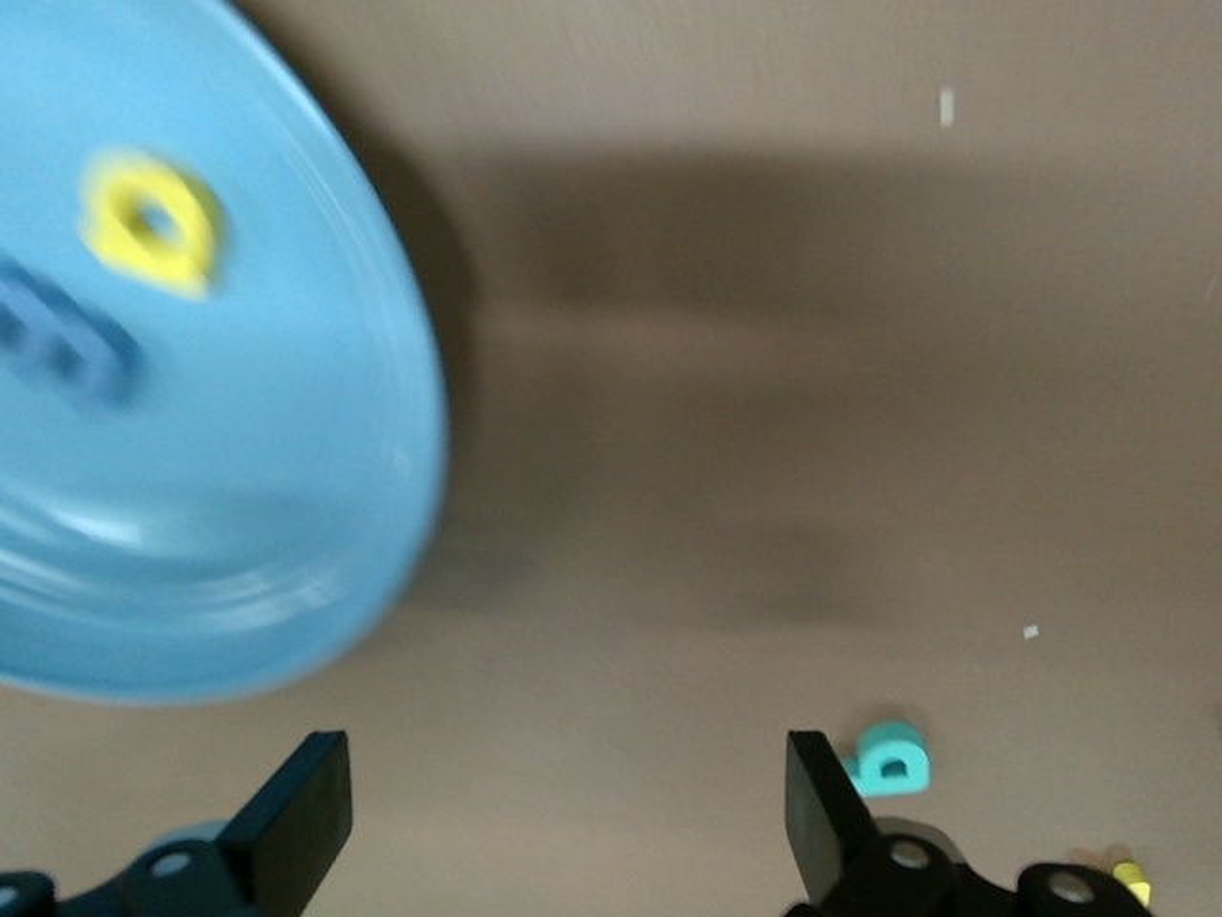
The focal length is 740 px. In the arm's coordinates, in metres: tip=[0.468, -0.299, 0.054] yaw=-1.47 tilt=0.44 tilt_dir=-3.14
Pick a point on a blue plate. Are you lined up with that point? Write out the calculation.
Blue plate: at (222, 495)
Spot straight below the gripper: (589, 576)
Gap right in the image ≈ -0.096 m
Gap up in the image ≈ 0.033 m
Image right, in the arm's axes = (cos(yaw), sin(yaw)) = (cos(-1.47), sin(-1.47)) = (0.101, -0.995)
Image up, in the arm's axes = (-sin(yaw), cos(yaw)) = (0.995, 0.101)
Move = gap right × image right + gap up × image up = -0.096 × (0.101, -0.995) + 0.033 × (0.995, 0.101) = (0.023, 0.099) m
Goal = tip + move = (0.468, -0.299) + (0.023, 0.099) = (0.491, -0.200) m
Distance to move = √(0.023² + 0.099²) = 0.102 m
Lined up (within 0.02 m)? 0.102 ≥ 0.02, so no
